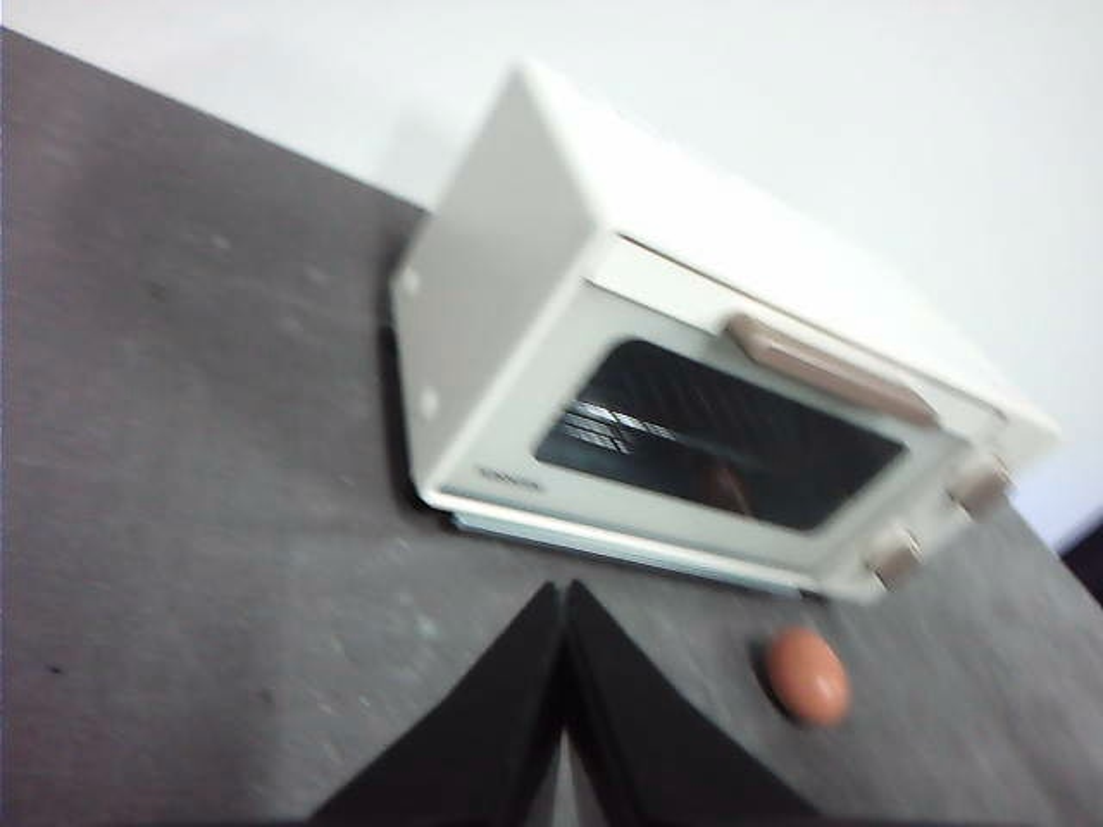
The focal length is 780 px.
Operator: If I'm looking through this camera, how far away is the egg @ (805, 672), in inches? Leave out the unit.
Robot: 19
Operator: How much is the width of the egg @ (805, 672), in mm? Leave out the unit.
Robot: 45
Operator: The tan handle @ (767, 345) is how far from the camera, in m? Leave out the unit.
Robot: 0.34
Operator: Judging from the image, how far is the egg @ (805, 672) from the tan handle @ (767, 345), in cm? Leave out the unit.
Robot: 23
